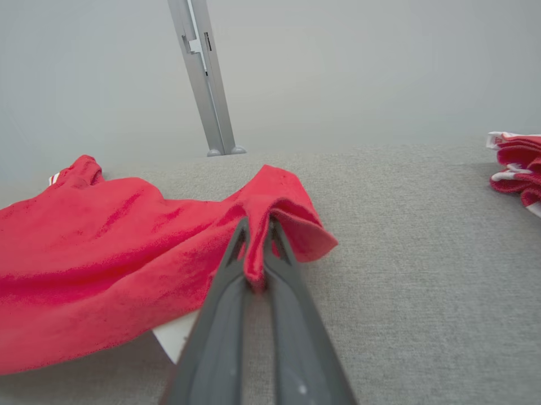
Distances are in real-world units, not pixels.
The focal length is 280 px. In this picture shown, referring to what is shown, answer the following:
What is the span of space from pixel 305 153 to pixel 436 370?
27.2 centimetres

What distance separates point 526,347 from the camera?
0.155 metres

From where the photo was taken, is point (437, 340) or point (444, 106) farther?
point (444, 106)

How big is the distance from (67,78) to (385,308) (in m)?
0.826

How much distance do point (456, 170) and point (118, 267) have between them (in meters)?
0.328

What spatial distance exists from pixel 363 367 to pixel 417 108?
623mm

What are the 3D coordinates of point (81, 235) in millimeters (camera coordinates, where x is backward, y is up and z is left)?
(-233, -30, 169)

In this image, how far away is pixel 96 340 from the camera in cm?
13.7

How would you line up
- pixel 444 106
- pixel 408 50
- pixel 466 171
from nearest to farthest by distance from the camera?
pixel 466 171, pixel 408 50, pixel 444 106

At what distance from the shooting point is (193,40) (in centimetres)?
57.6

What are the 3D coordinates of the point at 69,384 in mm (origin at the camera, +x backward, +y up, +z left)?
(-158, -114, 125)

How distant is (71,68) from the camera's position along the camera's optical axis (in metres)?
0.623

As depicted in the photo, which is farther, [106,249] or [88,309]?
[106,249]

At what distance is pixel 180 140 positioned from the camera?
0.721 meters

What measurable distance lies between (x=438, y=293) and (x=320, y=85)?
1.745ft

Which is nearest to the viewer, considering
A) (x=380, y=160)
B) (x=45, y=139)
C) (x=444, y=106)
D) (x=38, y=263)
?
(x=38, y=263)

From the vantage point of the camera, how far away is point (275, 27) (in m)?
0.554

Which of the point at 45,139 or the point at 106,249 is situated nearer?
the point at 106,249

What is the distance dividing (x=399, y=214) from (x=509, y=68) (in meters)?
0.562

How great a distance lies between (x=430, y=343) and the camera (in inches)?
6.33

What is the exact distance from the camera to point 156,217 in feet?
0.772

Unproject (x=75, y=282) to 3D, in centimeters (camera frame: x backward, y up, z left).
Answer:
(-19.1, -5.9, 14.4)

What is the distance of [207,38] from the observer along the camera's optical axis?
0.571 metres
